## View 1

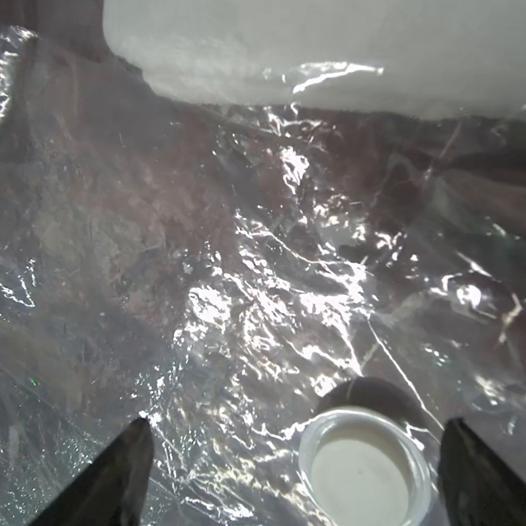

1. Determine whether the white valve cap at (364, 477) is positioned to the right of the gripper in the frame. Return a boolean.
true
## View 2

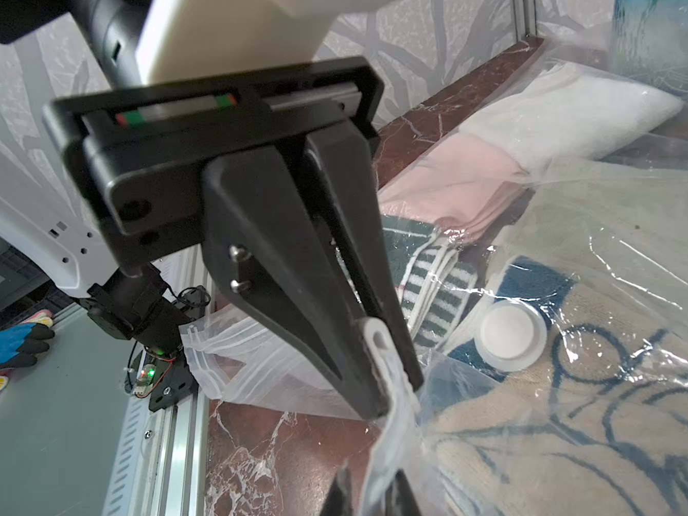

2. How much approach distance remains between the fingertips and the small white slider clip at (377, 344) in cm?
2.8 cm
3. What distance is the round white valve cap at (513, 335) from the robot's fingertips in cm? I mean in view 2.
20.2 cm
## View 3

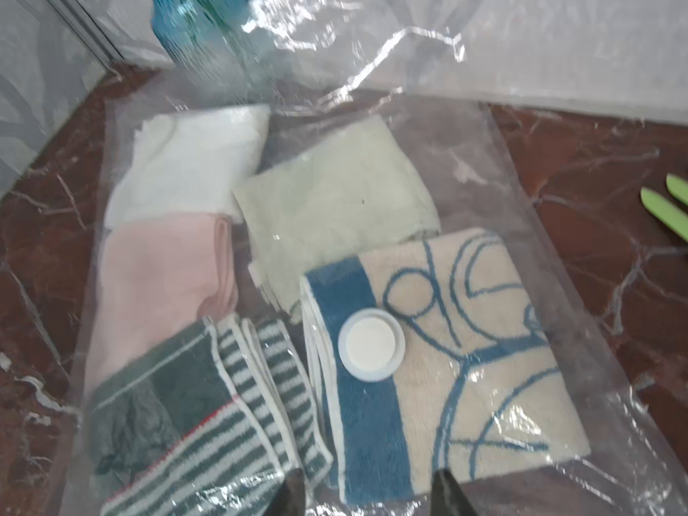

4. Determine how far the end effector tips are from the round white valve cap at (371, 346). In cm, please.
19.4 cm
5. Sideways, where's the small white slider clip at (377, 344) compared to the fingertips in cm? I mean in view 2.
right: 0.2 cm
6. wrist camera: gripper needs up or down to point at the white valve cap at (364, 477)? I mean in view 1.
down
